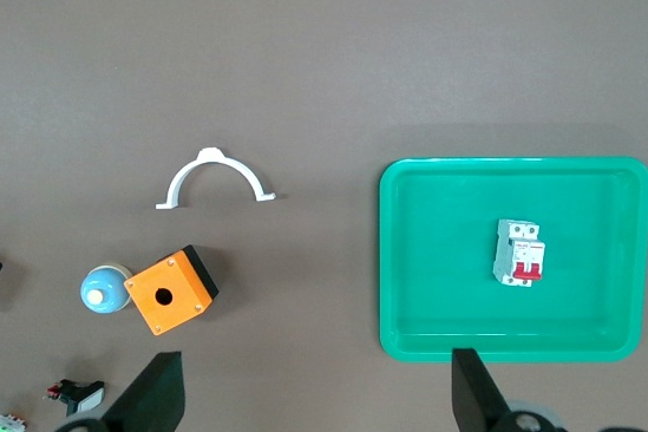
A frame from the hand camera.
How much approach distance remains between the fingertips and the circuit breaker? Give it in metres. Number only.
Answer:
0.360
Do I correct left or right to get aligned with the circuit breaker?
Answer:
right
